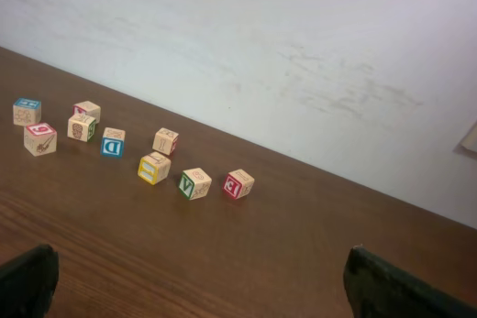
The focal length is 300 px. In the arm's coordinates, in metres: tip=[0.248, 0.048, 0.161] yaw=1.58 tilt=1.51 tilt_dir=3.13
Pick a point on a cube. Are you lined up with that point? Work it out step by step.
Cube: pixel (40, 135)
Going straight down, the gripper lands: below the image
Gap right in the image: about -0.174 m
Gap up in the image: about 0.277 m
Image right, in the arm's axes = (cos(yaw), sin(yaw)) = (cos(1.58), sin(1.58)) = (-0.009, 1.000)
Image up, in the arm's axes = (-sin(yaw), cos(yaw)) = (-1.000, -0.009)
Move = gap right * image right + gap up * image up = -0.174 * (-0.009, 1.000) + 0.277 * (-1.000, -0.009) = (-0.275, -0.176) m
Target = tip + move = (0.248, 0.048) + (-0.275, -0.176) = (-0.027, -0.128) m
Length of the move = sqrt((-0.275)^2 + (-0.176)^2) = 0.326 m
Lined up (within 0.02 m)? 0.326 >= 0.02, so no
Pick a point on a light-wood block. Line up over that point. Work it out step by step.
Light-wood block: pixel (238, 184)
Going straight down, the gripper lands: below the image
Gap right in the image: about 0.096 m
Gap up in the image: about 0.285 m
Image right, in the arm's axes = (cos(yaw), sin(yaw)) = (cos(1.58), sin(1.58)) = (-0.009, 1.000)
Image up, in the arm's axes = (-sin(yaw), cos(yaw)) = (-1.000, -0.009)
Move = gap right * image right + gap up * image up = 0.096 * (-0.009, 1.000) + 0.285 * (-1.000, -0.009) = (-0.286, 0.093) m
Target = tip + move = (0.248, 0.048) + (-0.286, 0.093) = (-0.038, 0.141) m
Length of the move = sqrt((-0.286)^2 + 0.093^2) = 0.301 m
Lined up already (within 0.02 m)? 0.301 >= 0.02, so no
